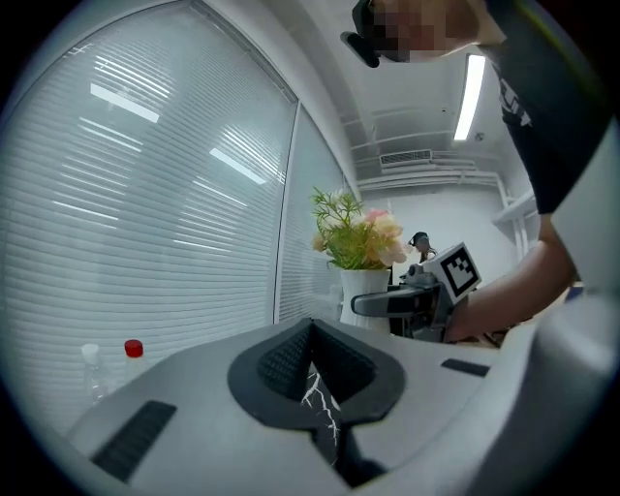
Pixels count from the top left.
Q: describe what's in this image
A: A fisheye wrist view of a room with window blinds, where a person in a dark top holds a gripper with a square marker next to flowers in a white vase.
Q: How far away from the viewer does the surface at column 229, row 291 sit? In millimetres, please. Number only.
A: 490
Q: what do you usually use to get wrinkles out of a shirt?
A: An iron
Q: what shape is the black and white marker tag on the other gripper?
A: Square
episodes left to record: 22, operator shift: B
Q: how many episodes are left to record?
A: 22 episodes
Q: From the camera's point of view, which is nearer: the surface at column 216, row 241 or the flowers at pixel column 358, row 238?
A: flowers at pixel column 358, row 238
